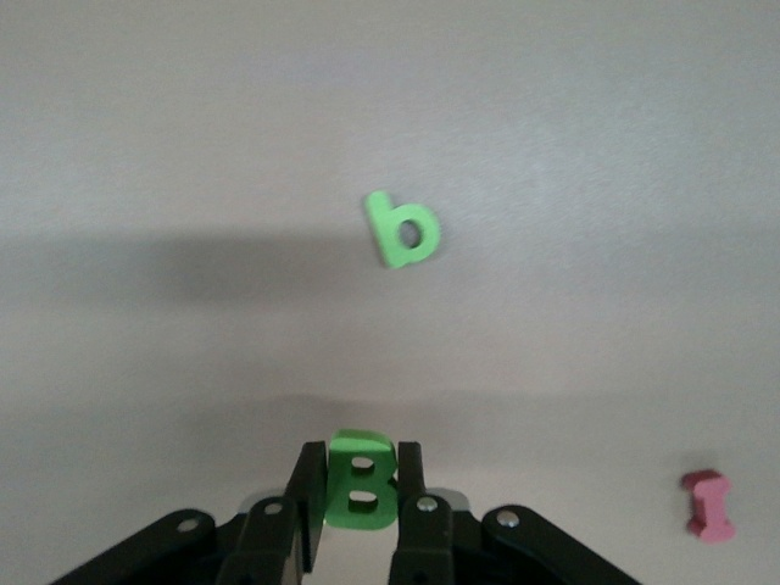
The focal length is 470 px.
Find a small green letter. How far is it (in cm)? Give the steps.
Position in the image: (385, 218)
Endpoints: (374, 234), (434, 214)
Span in pixels = sqrt((434 - 374)^2 + (234 - 214)^2) = 63 px
True span: about 2.6 cm
Distance = focal length * true span / span in pixels = 470 * 2.6 / 63 = 19.4 cm
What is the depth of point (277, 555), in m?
0.092
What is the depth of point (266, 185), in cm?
19.4
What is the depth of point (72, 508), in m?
0.212
